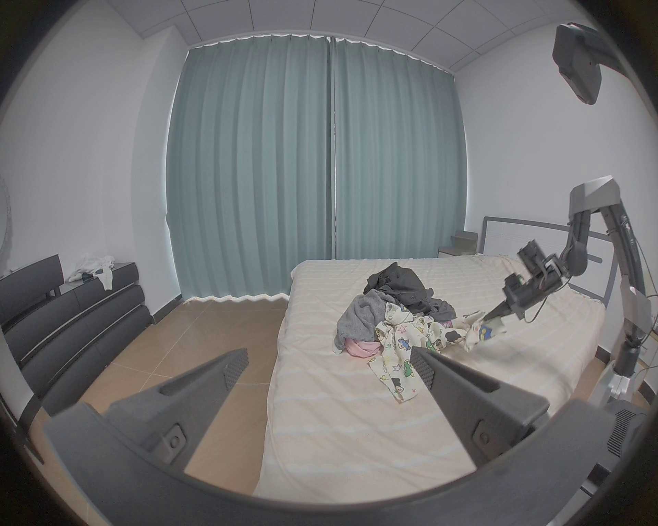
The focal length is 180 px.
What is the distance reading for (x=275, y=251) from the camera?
1645 millimetres

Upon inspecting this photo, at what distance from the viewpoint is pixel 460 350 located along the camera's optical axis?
40.9 cm

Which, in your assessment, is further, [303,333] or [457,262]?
[457,262]

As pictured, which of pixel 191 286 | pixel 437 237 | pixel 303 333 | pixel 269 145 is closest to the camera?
pixel 303 333

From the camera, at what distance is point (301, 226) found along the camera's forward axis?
1611 millimetres

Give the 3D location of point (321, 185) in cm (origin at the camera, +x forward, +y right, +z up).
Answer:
(152.8, -6.6, 69.9)

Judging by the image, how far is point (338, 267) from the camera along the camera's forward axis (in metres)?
1.275

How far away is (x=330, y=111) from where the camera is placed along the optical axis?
1.347 metres

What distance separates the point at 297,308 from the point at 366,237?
122.0cm

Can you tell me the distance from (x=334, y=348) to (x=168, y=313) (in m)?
1.844

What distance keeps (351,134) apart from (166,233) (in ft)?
6.619

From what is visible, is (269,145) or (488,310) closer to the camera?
(488,310)

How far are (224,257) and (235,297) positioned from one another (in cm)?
43.9

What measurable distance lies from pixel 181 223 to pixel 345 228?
63.22 inches

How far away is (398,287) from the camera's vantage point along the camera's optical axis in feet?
1.910

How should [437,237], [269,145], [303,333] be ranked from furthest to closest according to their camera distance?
[437,237]
[269,145]
[303,333]

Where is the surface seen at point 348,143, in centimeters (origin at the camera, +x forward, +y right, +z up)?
(146.4, 18.5, 111.3)

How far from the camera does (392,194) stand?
5.479ft

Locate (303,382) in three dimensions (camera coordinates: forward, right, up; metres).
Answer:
(0.358, -0.057, -0.275)

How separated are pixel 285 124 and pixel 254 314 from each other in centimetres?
173.0

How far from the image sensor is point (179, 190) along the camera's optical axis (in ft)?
4.275

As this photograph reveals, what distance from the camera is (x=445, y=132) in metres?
1.560

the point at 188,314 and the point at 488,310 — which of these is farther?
the point at 188,314
